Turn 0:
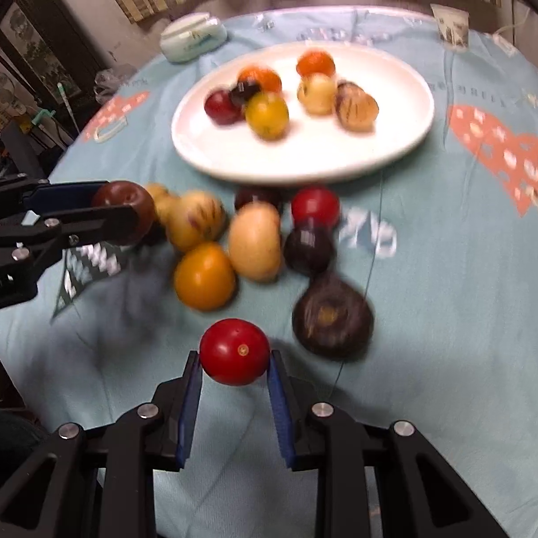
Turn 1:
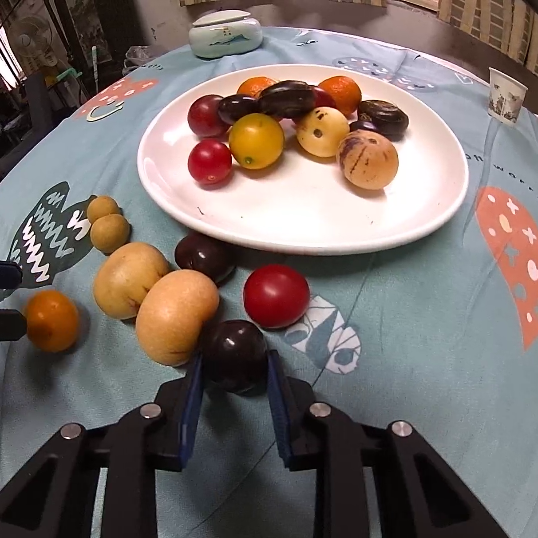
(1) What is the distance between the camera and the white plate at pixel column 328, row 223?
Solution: Approx. 15.1 centimetres
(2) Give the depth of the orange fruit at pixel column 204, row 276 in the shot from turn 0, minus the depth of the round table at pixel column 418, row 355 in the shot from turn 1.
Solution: 4.2 centimetres
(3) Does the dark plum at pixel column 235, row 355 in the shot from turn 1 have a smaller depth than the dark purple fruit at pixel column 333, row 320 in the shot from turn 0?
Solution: Yes
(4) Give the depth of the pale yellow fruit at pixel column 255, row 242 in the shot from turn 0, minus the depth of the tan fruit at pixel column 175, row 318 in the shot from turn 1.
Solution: 3.8 centimetres
